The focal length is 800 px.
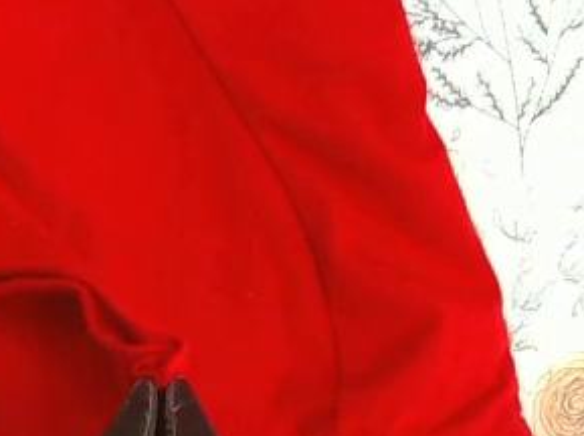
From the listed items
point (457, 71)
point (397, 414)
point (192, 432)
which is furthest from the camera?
point (457, 71)

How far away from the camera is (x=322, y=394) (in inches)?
9.15

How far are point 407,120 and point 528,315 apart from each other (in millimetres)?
82

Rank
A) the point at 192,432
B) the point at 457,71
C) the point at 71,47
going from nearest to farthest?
the point at 192,432 < the point at 71,47 < the point at 457,71

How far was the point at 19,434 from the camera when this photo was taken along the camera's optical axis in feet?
0.656

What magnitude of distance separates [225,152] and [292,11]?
44mm

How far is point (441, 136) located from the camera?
10.23 inches

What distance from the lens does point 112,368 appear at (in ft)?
0.679

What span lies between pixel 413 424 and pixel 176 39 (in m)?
0.128

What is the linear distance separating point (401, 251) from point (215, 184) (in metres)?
0.058

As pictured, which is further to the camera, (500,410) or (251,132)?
(500,410)

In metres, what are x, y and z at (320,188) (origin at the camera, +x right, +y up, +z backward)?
(0.007, 0.008, -0.234)

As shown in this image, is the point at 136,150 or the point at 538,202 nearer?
the point at 136,150

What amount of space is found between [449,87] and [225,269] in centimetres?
9.3

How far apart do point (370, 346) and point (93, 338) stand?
81 mm

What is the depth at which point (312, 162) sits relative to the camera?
0.764ft

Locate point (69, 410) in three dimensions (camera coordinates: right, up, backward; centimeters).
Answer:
(-5.9, -5.1, -20.2)

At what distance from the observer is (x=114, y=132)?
8.48 inches

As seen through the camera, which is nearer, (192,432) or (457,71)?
(192,432)

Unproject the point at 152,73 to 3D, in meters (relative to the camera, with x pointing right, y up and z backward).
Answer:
(-0.038, 0.039, -0.219)

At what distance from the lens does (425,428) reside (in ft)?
0.772

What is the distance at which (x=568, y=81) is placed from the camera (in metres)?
0.276

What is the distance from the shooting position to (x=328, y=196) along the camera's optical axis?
0.769 ft
